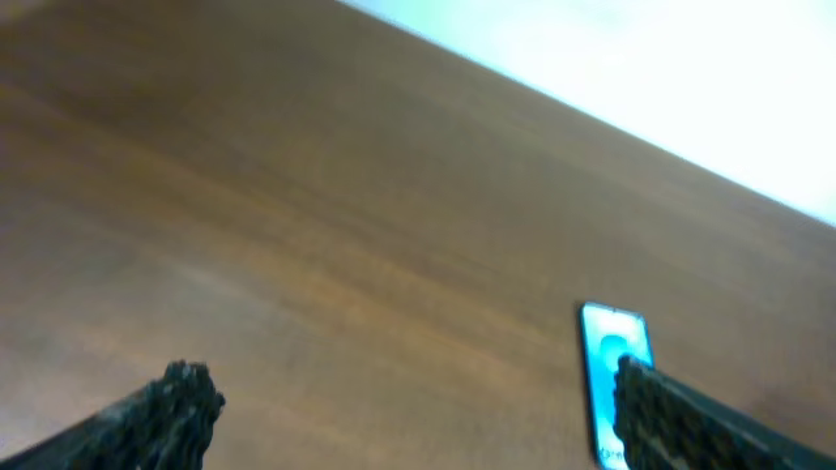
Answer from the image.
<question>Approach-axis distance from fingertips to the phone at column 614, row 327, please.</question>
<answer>282 mm</answer>
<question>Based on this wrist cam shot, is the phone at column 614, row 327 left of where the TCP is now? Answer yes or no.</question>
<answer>no</answer>
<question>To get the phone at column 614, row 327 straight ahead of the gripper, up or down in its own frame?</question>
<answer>down</answer>
